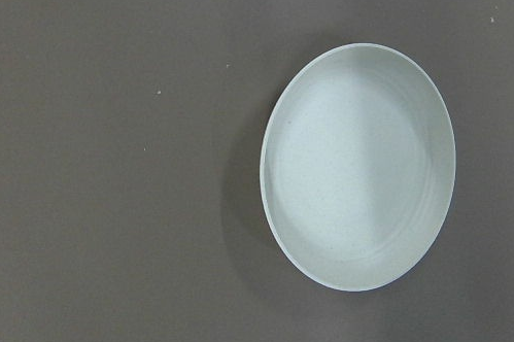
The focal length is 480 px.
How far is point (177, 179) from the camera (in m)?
0.322
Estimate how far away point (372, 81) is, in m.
0.387
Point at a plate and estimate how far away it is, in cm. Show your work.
Location: (357, 154)
Opposite edges: (357, 43), (357, 289)
Apparent size = 289 - 43 = 246 px
Actual size: about 19.5 cm
Depth = focal length * actual size / apparent size = 480 * 19.5 / 246 = 38.0 cm
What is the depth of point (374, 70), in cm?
38.3
